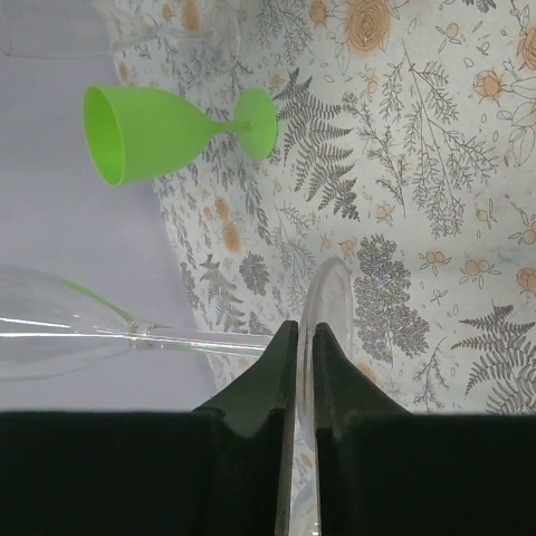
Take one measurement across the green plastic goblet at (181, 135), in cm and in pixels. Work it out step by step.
Real size ≈ 18.4 cm
Edge pixels: (85, 135), (276, 135)
Size in the image = 276 - 85 = 191 px
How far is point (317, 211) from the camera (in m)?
0.448
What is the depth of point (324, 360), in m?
0.106
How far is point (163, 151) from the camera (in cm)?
37.4
